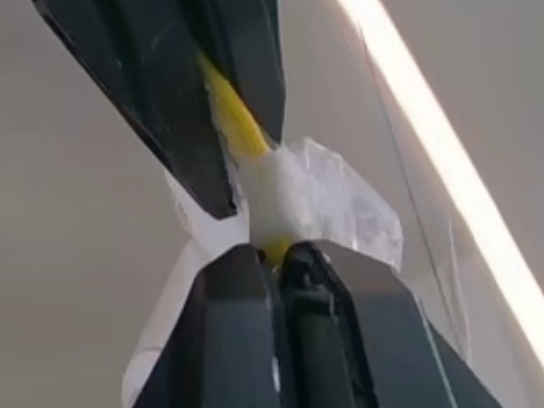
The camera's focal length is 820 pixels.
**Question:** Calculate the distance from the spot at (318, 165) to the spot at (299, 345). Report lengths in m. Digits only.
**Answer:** 0.05

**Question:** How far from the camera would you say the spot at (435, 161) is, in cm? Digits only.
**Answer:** 37

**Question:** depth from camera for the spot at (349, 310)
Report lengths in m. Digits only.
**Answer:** 0.07

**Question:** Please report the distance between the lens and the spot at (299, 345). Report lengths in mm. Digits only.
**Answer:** 74

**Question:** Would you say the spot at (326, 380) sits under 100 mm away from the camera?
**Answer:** yes

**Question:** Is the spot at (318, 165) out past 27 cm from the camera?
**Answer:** no

